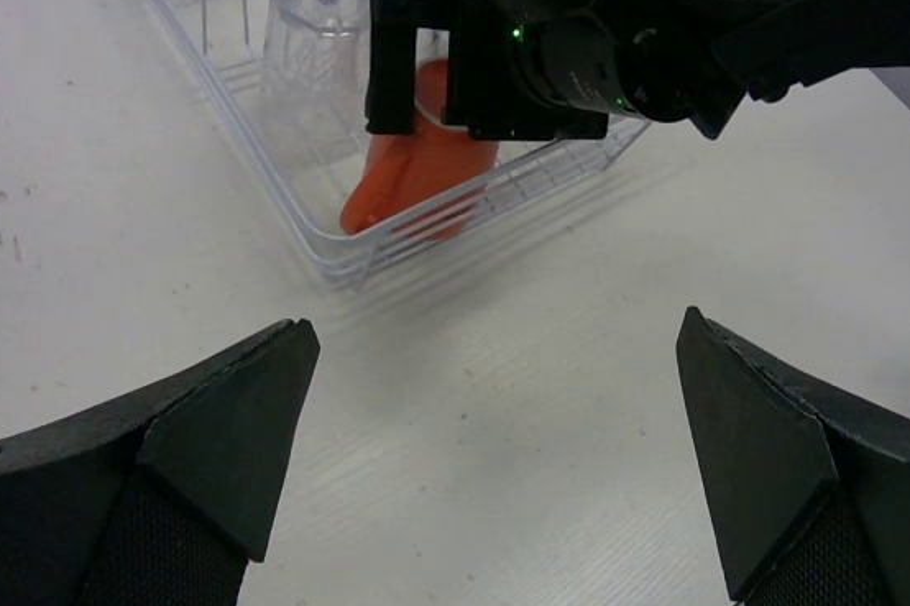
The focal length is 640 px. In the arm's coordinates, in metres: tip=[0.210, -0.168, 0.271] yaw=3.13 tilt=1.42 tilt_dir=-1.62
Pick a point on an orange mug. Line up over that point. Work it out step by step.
Orange mug: at (427, 163)
Spot straight below the gripper: (391, 544)
Offset right in the image ~ -0.008 m, ignoring height (the point only appears right of the landing spot because of the viewpoint)
Offset up in the image ~ 0.187 m
Image right, in the arm's axes = (cos(yaw), sin(yaw)) = (cos(3.13), sin(3.13)) = (-1.000, 0.012)
Image up, in the arm's axes = (-sin(yaw), cos(yaw)) = (-0.012, -1.000)
Move = offset right * image right + offset up * image up = -0.008 * (-1.000, 0.012) + 0.187 * (-0.012, -1.000) = (0.006, -0.187) m
Goal = tip + move = (0.210, -0.168) + (0.006, -0.187) = (0.216, -0.355) m
Length of the move = sqrt(0.006**2 + (-0.187)**2) = 0.187 m
Lined up already (within 0.02 m)? 0.187 >= 0.02, so no
